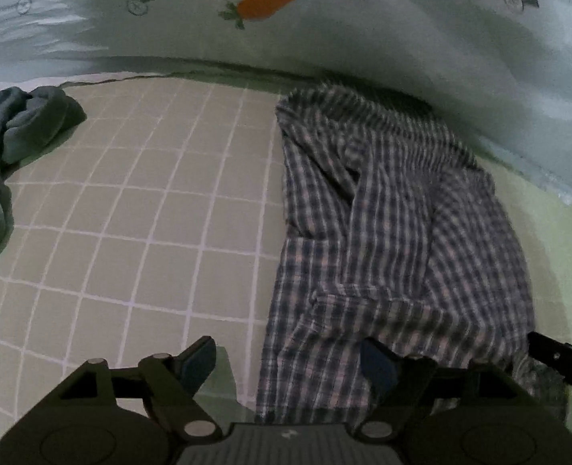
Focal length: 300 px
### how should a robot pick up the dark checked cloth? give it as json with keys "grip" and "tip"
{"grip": "pinch a raised fold", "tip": "lift slowly so the fabric doesn't slip or snag"}

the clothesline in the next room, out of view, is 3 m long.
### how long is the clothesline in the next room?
the clothesline is 3 m long.

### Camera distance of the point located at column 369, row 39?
Approximately 24.5 centimetres.

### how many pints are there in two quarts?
four pints

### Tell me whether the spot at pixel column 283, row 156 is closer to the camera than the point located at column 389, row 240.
No.

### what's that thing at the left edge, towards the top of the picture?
it's a bunched-up piece of dark grey-green fabric.

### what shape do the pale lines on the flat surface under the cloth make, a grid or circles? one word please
grid

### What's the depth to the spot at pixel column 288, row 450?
Approximately 4.7 centimetres.

